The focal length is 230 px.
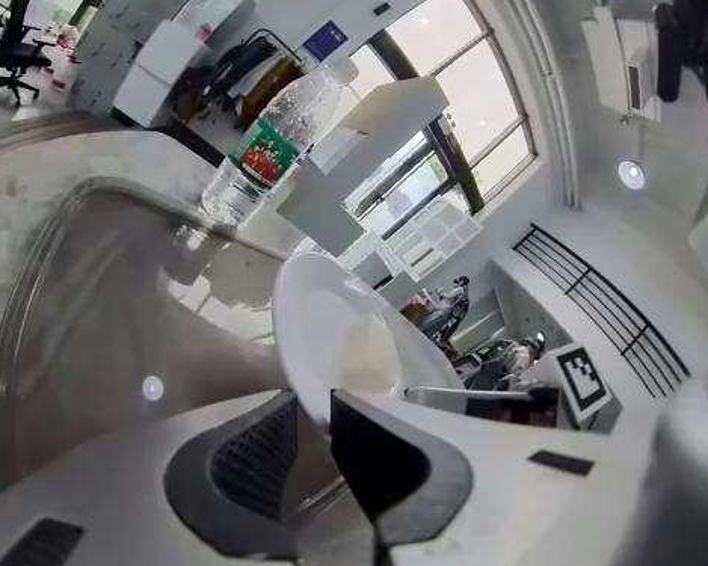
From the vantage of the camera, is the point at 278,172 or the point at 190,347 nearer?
the point at 190,347

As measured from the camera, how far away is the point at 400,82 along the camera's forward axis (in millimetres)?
1555

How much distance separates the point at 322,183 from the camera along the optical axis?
1.516 metres

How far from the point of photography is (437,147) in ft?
10.629

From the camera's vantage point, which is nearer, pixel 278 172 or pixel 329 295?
pixel 329 295

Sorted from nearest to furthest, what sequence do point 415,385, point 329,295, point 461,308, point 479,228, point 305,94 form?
point 329,295
point 305,94
point 415,385
point 479,228
point 461,308

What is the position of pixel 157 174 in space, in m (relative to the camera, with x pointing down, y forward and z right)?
(-0.120, 0.175, -0.209)

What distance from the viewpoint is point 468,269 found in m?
4.672

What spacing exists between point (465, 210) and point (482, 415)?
15.731 feet

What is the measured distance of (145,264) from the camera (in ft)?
0.379

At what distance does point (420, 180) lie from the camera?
3.568m

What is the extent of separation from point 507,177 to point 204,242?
5.426 metres

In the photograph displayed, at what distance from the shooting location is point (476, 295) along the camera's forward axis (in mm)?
5334

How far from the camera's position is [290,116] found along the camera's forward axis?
7.45 inches

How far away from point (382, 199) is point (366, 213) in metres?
0.346

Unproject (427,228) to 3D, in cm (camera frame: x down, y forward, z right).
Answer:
(-79.5, 331.7, 110.7)

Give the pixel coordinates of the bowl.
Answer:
(349,343)

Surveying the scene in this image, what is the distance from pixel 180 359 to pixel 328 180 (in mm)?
1612
